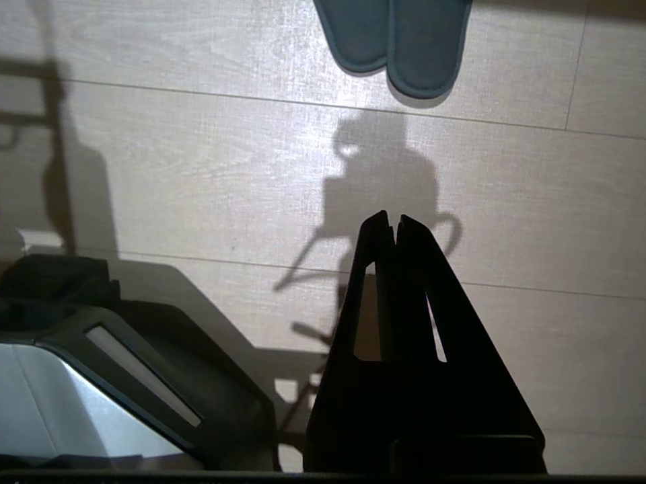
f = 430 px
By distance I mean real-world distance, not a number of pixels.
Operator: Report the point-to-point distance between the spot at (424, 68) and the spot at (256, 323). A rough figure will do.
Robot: ~362 mm
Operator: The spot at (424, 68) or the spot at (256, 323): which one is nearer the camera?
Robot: The spot at (424, 68)
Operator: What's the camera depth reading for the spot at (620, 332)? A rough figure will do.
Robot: ~530 mm
